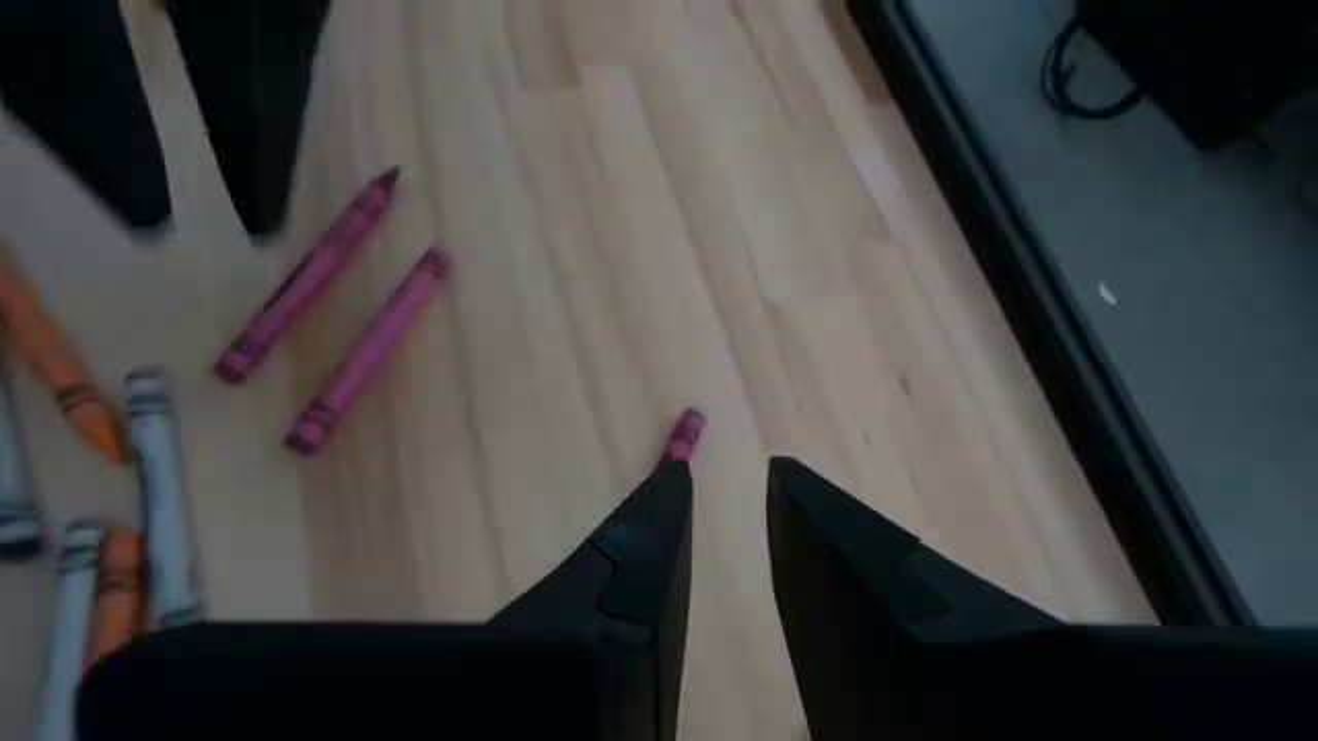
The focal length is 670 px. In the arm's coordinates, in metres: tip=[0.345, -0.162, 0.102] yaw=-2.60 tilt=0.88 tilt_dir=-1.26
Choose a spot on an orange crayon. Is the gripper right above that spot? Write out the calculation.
Orange crayon: pixel (33, 332)
Going straight down, the gripper lands at: (611, 595)
Error right in the image ≈ -0.166 m
Error up in the image ≈ 0.060 m
Image right, in the arm's axes = (cos(yaw), sin(yaw)) = (cos(-2.60), sin(-2.60)) = (-0.857, -0.516)
Image up, in the arm's axes = (-sin(yaw), cos(yaw)) = (0.516, -0.857)
Move = error right × image right + error up × image up = -0.166 × (-0.857, -0.516) + 0.060 × (0.516, -0.857) = (0.173, 0.034) m
Target = tip + move = (0.345, -0.162) + (0.173, 0.034) = (0.518, -0.128) m
Distance to move = √(0.173² + 0.034²) = 0.176 m
Lined up (within 0.02 m)? 0.176 ≥ 0.02, so no
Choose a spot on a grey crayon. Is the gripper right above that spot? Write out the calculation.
Grey crayon: pixel (153, 431)
Going straight down, the gripper lands at: (611, 595)
Error right in the image ≈ -0.129 m
Error up in the image ≈ 0.036 m
Image right, in the arm's axes = (cos(yaw), sin(yaw)) = (cos(-2.60), sin(-2.60)) = (-0.857, -0.516)
Image up, in the arm's axes = (-sin(yaw), cos(yaw)) = (0.516, -0.857)
Move = error right × image right + error up × image up = -0.129 × (-0.857, -0.516) + 0.036 × (0.516, -0.857) = (0.129, 0.036) m
Target = tip + move = (0.345, -0.162) + (0.129, 0.036) = (0.474, -0.126) m
Distance to move = √(0.129² + 0.036²) = 0.134 m
Lined up (within 0.02 m)? 0.134 ≥ 0.02, so no
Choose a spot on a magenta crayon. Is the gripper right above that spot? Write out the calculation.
Magenta crayon: pixel (351, 229)
Going straight down, the gripper lands at: (611, 595)
Error right in the image ≈ -0.094 m
Error up in the image ≈ 0.110 m
Image right, in the arm's axes = (cos(yaw), sin(yaw)) = (cos(-2.60), sin(-2.60)) = (-0.857, -0.516)
Image up, in the arm's axes = (-sin(yaw), cos(yaw)) = (0.516, -0.857)
Move = error right × image right + error up × image up = -0.094 × (-0.857, -0.516) + 0.110 × (0.516, -0.857) = (0.137, -0.046) m
Target = tip + move = (0.345, -0.162) + (0.137, -0.046) = (0.482, -0.208) m
Distance to move = √(0.137² + (-0.046)²) = 0.145 m
Lined up (within 0.02 m)? 0.145 ≥ 0.02, so no
